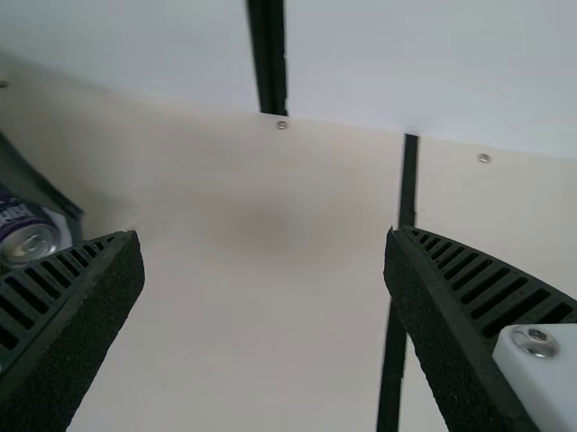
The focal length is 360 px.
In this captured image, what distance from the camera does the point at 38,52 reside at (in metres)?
0.490

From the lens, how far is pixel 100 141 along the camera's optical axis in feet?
1.531

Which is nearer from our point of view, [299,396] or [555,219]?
[299,396]

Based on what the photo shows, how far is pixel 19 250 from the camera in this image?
34.8cm

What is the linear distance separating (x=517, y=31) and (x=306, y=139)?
0.242 m

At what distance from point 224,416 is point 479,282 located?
285 millimetres

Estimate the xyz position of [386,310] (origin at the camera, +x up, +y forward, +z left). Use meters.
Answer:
(-0.093, 0.343, -0.094)

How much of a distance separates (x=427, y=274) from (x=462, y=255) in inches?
0.49

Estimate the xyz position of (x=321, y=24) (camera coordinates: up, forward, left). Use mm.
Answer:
(195, 359, -33)

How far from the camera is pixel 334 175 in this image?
16.80 inches

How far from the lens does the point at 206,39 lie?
406 millimetres

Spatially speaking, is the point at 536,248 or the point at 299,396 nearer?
the point at 299,396

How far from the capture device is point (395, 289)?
0.352 ft

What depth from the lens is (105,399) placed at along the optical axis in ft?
1.011

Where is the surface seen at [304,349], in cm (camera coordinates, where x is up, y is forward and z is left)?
(-12.4, 32.6, -1.4)

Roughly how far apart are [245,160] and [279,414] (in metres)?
0.281

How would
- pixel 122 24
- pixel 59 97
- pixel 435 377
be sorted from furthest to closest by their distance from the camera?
1. pixel 59 97
2. pixel 122 24
3. pixel 435 377

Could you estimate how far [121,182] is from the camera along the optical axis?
43.1 cm

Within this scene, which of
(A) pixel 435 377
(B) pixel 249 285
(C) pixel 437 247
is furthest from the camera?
(B) pixel 249 285

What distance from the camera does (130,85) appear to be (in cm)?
50.2

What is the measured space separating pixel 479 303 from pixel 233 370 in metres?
0.285

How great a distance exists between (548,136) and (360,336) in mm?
323

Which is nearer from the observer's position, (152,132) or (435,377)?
(435,377)
